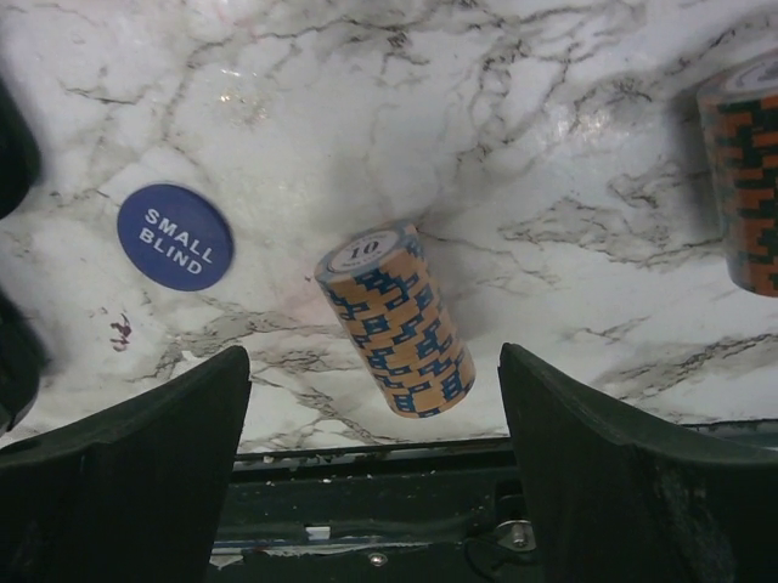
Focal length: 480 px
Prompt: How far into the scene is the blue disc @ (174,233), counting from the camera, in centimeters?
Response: Approximately 19.5 cm.

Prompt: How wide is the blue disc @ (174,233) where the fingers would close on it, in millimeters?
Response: Around 47 mm across.

